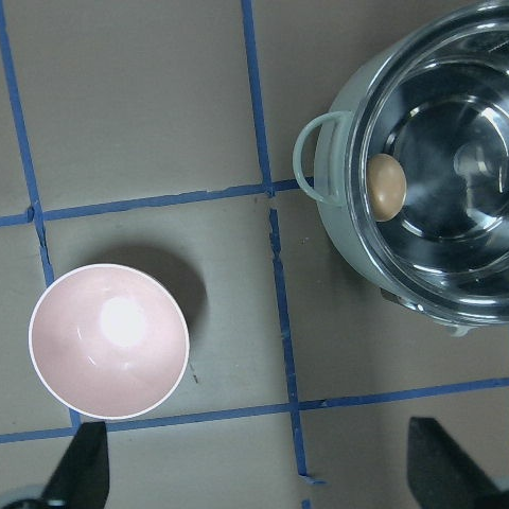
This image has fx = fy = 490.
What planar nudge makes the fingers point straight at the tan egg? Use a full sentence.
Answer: For the TCP to aim directly at the tan egg, the required in-plane correction is 13.1 centimeters right and 9.3 centimeters up.
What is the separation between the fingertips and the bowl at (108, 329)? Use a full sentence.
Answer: From the end effector fingertips to the bowl at (108, 329) it is 37.9 centimeters.
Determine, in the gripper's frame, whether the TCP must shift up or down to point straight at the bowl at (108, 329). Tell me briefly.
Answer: Shift down.
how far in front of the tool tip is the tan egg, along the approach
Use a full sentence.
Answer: Counting only the direction the gripper points, the tan egg is ahead of the jaw tips by 27.2 centimeters.
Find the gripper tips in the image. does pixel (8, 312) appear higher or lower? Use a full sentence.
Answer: In the image, pixel (8, 312) appears higher than the gripper tips.
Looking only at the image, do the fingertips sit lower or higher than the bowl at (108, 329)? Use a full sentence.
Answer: The fingertips are lower in the image.
